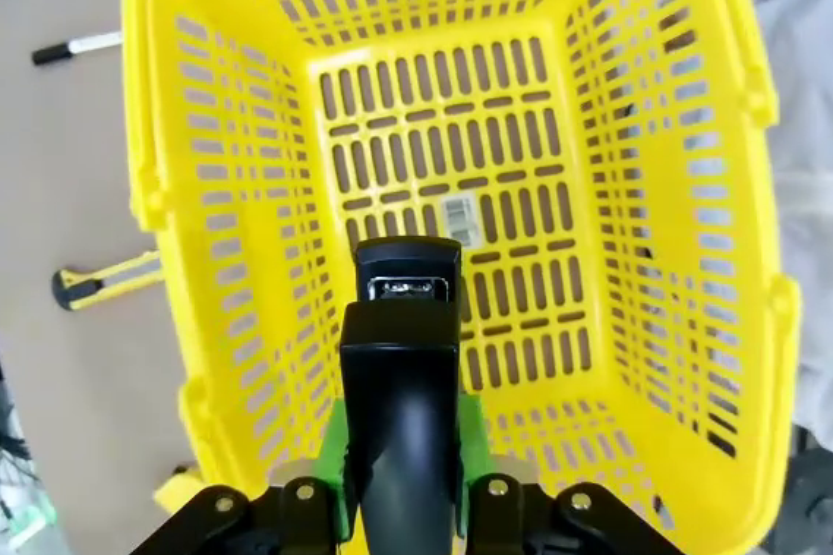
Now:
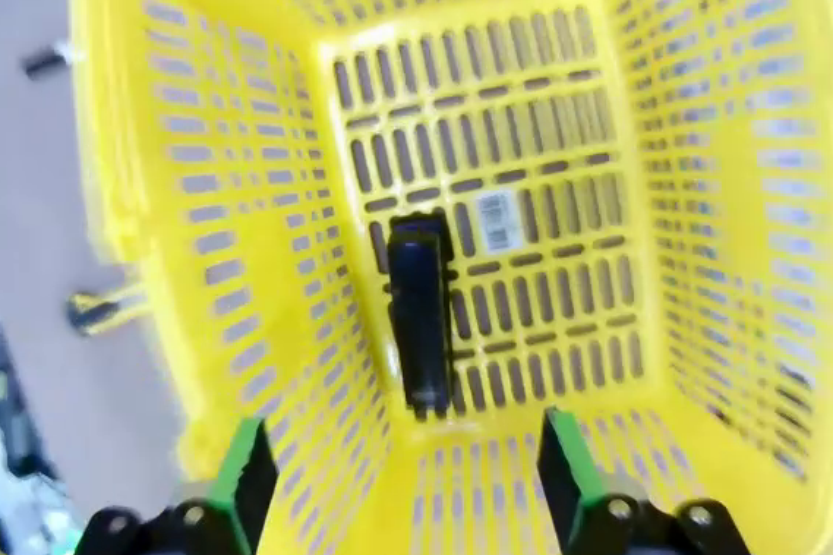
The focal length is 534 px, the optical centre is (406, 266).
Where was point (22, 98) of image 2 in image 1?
[31, 87]
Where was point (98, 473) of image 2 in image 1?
[69, 443]
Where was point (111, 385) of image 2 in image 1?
[90, 358]
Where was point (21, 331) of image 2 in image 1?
[7, 303]
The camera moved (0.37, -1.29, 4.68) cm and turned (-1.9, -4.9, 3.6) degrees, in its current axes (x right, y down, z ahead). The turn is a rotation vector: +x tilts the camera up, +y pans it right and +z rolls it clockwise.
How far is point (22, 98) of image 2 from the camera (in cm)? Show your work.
In image 1: (31, 87)
Lens distortion: too large to triangulate
Depth by eye ≈ 31.5 cm
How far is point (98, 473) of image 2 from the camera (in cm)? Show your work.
In image 1: (69, 443)
Lens distortion: too large to triangulate
Depth by eye ≈ 37.4 cm
